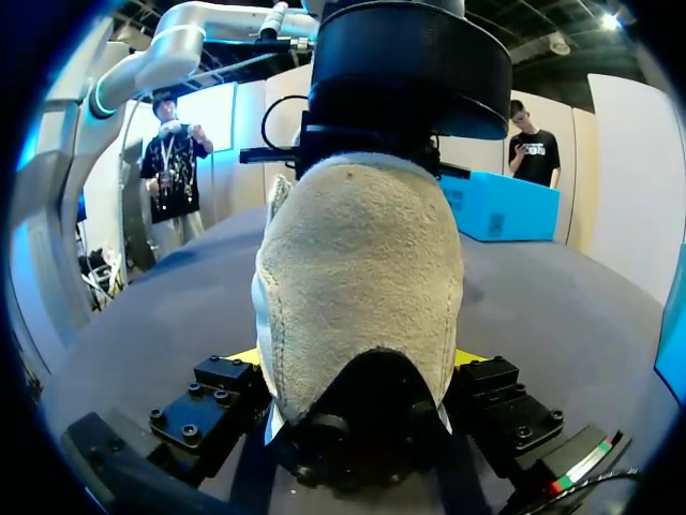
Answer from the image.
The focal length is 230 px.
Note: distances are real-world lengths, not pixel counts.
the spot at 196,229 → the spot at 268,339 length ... 1646 mm
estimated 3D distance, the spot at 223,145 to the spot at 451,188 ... 1861 mm
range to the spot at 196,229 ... 1264 mm
